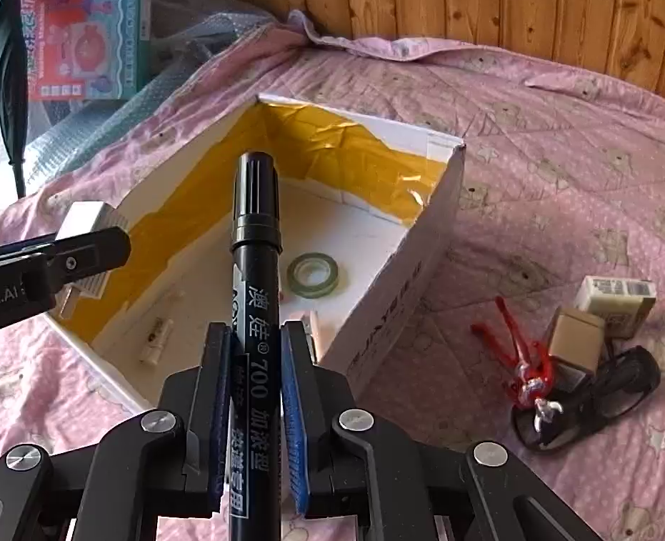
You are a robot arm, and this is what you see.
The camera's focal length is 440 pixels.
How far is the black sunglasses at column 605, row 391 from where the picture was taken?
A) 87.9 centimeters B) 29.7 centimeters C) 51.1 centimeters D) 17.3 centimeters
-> B
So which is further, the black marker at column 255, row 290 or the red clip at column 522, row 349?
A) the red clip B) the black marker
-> A
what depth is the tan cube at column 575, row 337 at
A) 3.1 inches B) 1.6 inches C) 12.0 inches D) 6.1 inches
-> C
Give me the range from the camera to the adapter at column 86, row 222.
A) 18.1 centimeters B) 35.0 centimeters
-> A
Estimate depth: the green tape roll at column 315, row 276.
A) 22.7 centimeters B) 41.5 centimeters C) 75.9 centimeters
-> B
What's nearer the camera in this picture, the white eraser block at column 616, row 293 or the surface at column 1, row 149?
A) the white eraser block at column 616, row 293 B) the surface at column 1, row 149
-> A
